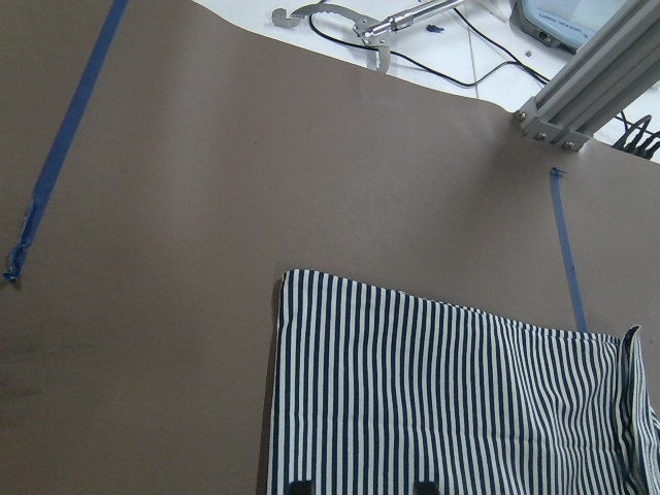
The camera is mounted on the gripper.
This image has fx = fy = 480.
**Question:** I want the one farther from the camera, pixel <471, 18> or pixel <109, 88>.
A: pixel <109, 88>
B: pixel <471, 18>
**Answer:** B

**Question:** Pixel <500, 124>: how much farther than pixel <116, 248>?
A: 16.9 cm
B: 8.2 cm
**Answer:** A

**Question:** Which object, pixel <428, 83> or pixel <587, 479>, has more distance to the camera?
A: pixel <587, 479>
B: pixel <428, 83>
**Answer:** B

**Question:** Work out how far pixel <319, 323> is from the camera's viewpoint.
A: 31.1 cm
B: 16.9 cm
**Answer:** A

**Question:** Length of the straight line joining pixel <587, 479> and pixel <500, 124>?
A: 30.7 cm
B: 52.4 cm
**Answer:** A

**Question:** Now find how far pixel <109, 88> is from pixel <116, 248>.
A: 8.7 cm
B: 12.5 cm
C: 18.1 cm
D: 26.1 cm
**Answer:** B

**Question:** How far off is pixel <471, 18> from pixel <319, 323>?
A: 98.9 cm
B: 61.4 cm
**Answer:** B

